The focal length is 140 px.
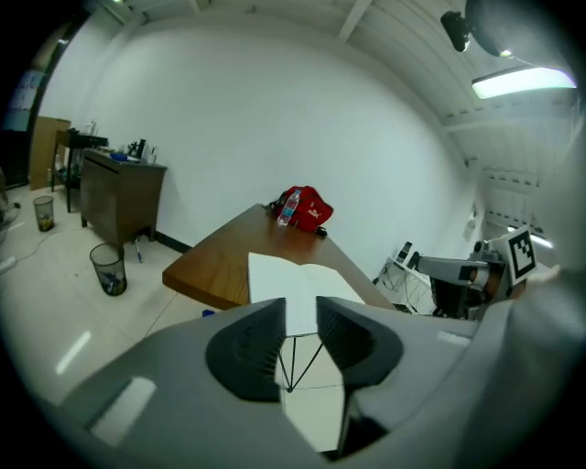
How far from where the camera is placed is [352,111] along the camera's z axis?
2.969ft

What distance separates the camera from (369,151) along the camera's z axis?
3.363ft

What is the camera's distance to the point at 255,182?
3.389 ft

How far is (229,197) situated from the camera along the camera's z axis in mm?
1048

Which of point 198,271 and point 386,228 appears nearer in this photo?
point 198,271

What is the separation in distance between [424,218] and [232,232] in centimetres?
195.1

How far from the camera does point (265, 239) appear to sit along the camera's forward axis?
1.562 ft

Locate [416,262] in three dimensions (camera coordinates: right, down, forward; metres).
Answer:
(1.295, 0.311, 1.196)

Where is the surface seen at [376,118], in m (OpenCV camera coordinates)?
(0.737, -1.050, 0.932)

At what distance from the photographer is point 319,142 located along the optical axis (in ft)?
3.201

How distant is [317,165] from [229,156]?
0.703 meters

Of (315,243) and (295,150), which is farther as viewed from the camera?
(295,150)

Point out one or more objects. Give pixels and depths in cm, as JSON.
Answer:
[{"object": "notebook", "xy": [293, 278], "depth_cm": 31.6}]

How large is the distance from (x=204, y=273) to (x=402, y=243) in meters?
1.792

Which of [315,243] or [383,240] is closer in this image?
[315,243]

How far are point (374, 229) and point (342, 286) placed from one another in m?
1.107

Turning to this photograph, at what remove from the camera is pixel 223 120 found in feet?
2.771

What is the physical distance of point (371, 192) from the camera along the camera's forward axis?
1.141 m
